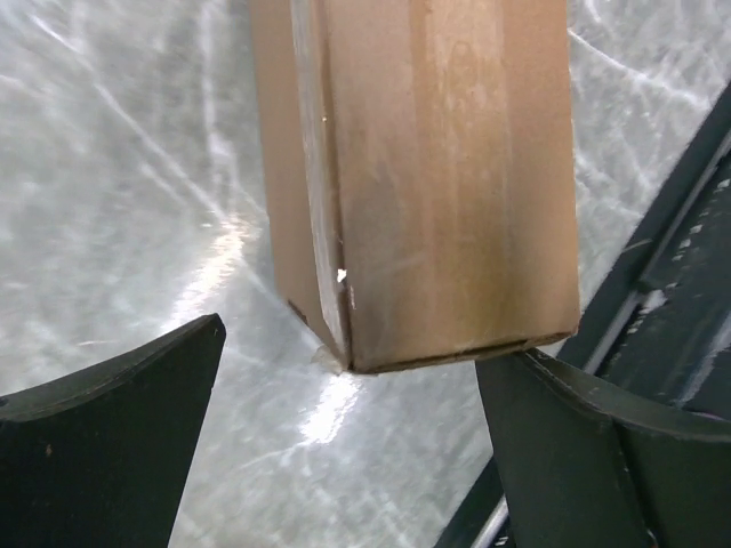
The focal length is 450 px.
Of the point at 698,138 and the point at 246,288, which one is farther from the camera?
the point at 698,138

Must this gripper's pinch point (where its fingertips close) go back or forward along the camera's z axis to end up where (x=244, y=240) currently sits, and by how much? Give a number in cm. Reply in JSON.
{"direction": "forward", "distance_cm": 12.6}

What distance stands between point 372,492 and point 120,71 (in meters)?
0.307

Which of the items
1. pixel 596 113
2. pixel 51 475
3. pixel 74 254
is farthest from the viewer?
pixel 596 113

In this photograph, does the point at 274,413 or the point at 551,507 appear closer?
the point at 551,507

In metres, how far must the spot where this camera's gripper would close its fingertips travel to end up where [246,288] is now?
0.146

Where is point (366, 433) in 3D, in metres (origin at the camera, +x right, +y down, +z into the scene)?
(0.001, 0.104, 0.297)

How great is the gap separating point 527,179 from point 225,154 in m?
0.210

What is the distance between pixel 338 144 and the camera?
0.098 m

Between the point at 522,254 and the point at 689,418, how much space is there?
0.157ft

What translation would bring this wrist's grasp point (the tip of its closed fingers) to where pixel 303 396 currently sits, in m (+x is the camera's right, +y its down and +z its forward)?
(-0.033, 0.060, 0.140)

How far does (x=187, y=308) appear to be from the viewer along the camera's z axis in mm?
274

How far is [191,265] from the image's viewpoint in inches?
10.72

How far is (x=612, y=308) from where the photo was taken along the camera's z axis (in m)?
0.319

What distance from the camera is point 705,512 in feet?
0.176

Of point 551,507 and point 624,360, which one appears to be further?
point 624,360

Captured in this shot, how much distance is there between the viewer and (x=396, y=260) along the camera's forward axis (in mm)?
102

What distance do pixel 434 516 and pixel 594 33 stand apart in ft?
1.137

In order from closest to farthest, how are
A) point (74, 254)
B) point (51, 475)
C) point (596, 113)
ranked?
point (51, 475), point (74, 254), point (596, 113)

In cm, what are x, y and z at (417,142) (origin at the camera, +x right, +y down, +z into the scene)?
(1.2, -3.0, 10.1)

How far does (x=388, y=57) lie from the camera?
0.098 meters

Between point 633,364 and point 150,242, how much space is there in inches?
13.29

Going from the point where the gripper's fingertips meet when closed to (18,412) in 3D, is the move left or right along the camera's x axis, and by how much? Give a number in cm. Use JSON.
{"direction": "left", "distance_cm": 5.0}

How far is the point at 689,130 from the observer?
31.2cm

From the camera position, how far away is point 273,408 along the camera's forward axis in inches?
11.30

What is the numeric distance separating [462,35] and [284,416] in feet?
0.814

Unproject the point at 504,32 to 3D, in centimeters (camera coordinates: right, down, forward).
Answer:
(3.3, -5.7, 10.3)
